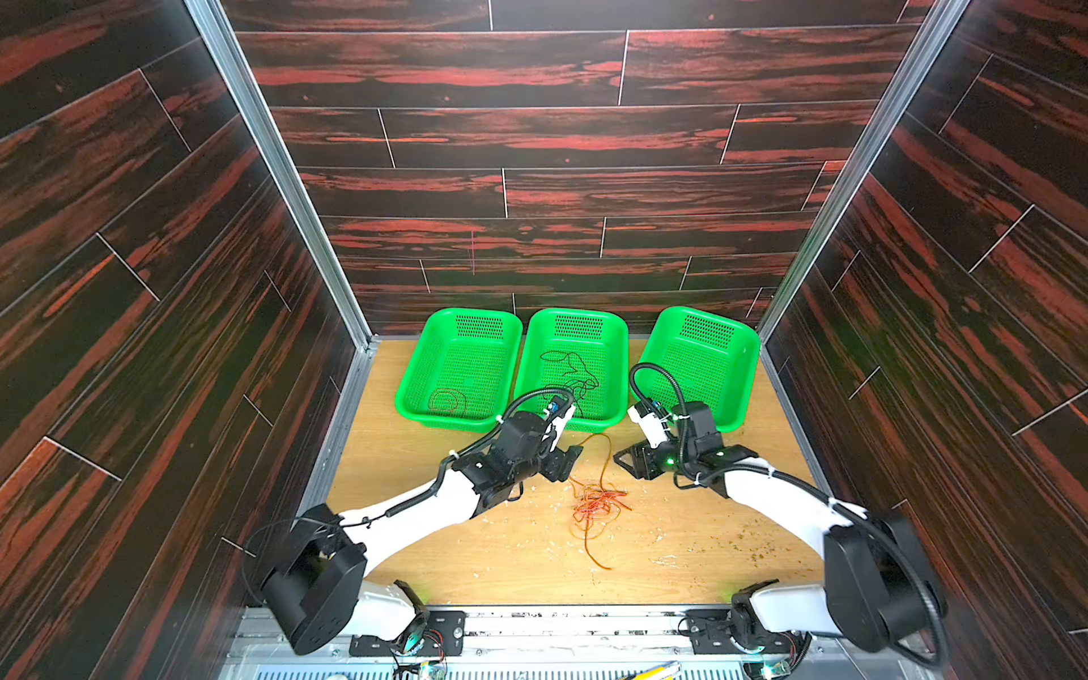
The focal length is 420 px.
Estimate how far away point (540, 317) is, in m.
1.156
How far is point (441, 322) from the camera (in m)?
1.161
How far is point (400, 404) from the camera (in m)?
0.973
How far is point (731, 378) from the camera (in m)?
1.116
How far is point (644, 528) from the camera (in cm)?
88.0
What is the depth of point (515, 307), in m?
1.167
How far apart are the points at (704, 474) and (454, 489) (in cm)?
38.0
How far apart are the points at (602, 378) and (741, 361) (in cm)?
38.4
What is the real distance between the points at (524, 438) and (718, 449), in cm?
33.3
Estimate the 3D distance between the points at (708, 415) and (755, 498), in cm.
14.4
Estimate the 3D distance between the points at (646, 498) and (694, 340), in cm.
51.3
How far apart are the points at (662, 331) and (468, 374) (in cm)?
54.2
